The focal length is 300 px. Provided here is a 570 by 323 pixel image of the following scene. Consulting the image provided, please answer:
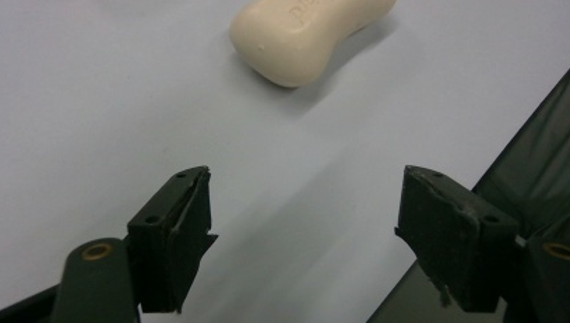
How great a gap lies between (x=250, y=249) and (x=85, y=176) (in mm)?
78

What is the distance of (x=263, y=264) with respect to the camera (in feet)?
0.406

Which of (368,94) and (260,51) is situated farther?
(368,94)

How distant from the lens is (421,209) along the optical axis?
8.5 cm

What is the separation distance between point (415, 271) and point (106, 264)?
0.389ft

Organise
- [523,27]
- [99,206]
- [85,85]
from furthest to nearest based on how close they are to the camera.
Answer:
[523,27] > [85,85] > [99,206]

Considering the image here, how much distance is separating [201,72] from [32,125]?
0.081 m

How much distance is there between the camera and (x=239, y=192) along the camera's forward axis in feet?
0.443

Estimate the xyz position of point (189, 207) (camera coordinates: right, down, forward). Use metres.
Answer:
(-0.024, 0.012, 0.076)

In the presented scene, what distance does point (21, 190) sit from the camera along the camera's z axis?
0.125 metres

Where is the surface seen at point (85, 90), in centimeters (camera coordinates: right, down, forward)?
(-9.8, -3.5, 14.7)

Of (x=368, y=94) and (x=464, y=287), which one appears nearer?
(x=464, y=287)

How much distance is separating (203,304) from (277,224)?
0.140 feet

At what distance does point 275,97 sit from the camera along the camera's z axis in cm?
15.8

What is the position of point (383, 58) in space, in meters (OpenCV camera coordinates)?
(0.057, -0.060, 0.177)

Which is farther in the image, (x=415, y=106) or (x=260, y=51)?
(x=415, y=106)

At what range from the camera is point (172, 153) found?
139 mm

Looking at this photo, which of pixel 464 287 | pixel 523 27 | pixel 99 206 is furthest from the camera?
pixel 523 27

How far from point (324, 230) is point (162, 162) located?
78mm

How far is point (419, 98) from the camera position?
0.552ft

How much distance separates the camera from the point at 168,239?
0.213ft

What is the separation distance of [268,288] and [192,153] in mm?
69

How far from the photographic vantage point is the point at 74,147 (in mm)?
135
